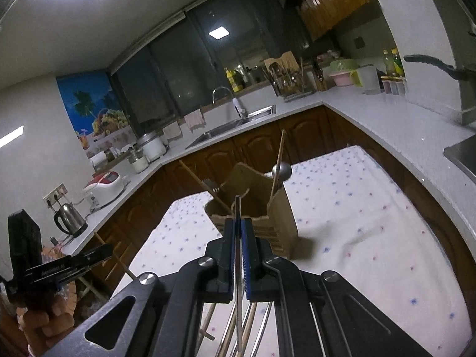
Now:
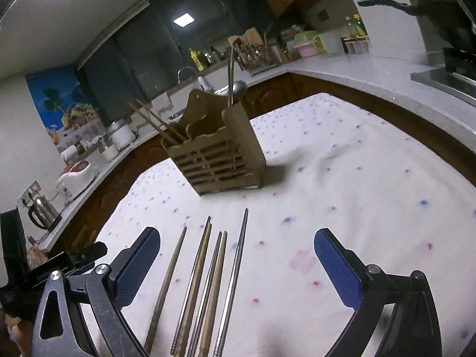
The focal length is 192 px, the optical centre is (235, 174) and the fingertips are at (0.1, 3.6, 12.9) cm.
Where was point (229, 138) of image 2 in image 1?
[270, 225]
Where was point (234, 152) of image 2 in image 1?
[271, 233]
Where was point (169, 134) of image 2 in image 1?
[213, 201]
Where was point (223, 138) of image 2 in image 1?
[265, 225]
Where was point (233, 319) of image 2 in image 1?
out of view
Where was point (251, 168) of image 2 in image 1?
[284, 247]
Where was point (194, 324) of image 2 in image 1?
out of view
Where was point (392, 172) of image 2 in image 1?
[399, 266]
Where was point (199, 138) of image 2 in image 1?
[242, 218]
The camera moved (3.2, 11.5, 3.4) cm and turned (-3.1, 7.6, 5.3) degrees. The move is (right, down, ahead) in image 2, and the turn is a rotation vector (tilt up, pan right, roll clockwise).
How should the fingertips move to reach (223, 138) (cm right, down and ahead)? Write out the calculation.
In image 1: (265, 225)
Lens distortion: small
With the camera's turn undone = (265, 225) rotated by (3.1, -7.6, -5.3) degrees = (243, 212)
Shift in y = 212 − 138 = 74 px
Pixels from centre = 212 − 174 = 38 px
Depth = (focal length × move down − pixels from centre × move ahead) ÷ shift = (192 × 11.5 − 38 × 3.4) ÷ 74 = (2208 − 129.2) ÷ 74 = 2078.8 ÷ 74 = 28.1 cm
Right of the camera = (x − centre x) × depth ÷ focal length = (223 − 235) × 28.1 ÷ 192 = -1.8 cm
Down from the camera = (y − centre y) × depth ÷ focal length = (138 − 174) × 28.1 ÷ 192 = -5.3 cm
Offset = (right, down, depth) − fingertips = (-1.8, -5.3, 28.1) − (0.1, 3.6, 12.9) = (-1.9, -8.9, 15.2) cm
Between the fingers? no
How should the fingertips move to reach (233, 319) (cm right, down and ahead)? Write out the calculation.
In image 1: out of view, so can't triangulate
Estimated depth ≈ 15.2 cm
Right of the camera ≈ -0.2 cm
Down from the camera ≈ 14.7 cm
Offset = (right, down, depth) − fingertips = (-0.2, 14.7, 15.2) − (0.1, 3.6, 12.9) = (-0.3, 11.1, 2.3) cm
Between the fingers? no
